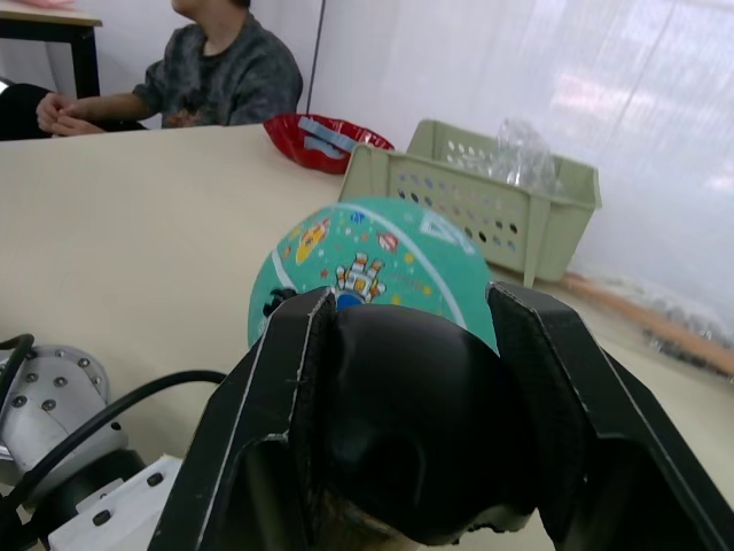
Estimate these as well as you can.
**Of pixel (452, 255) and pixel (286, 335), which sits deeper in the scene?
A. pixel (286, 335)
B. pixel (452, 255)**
B

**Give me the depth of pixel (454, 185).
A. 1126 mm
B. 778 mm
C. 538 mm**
C

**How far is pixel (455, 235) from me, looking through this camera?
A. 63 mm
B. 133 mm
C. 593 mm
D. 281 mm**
D

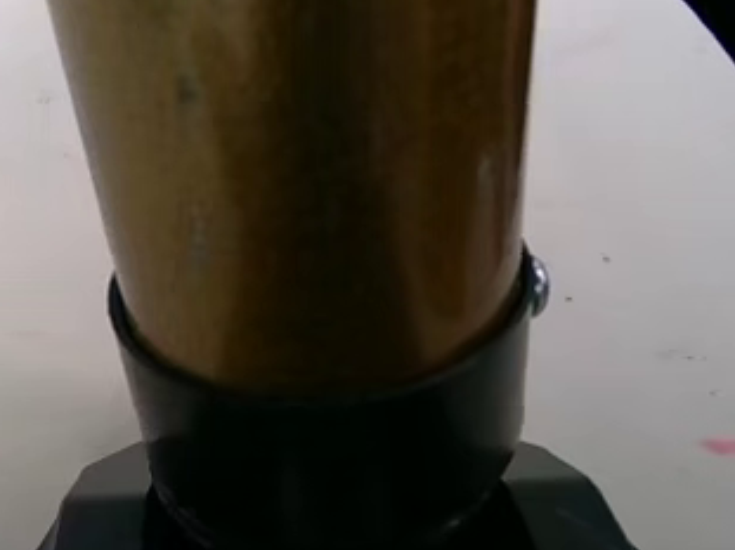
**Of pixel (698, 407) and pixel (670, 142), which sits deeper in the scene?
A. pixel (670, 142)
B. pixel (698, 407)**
A

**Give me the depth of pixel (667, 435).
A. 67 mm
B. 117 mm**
B

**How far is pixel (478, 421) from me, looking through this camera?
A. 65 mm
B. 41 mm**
A

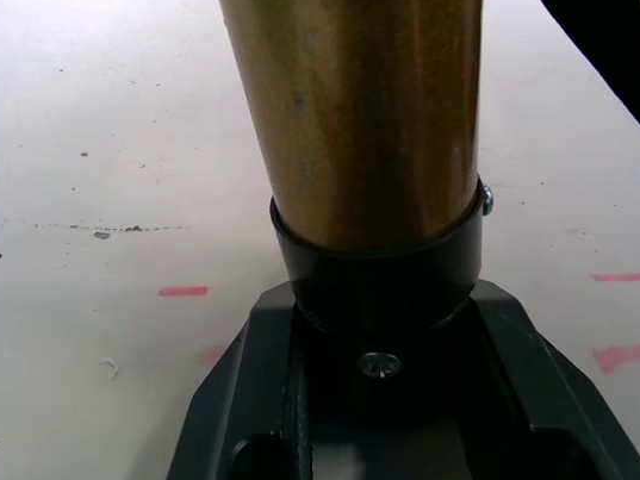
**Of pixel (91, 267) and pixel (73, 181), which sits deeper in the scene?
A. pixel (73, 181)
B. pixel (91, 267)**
A

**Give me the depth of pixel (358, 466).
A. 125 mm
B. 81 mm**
B

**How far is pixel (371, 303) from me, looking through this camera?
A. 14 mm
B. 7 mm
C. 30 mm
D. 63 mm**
D

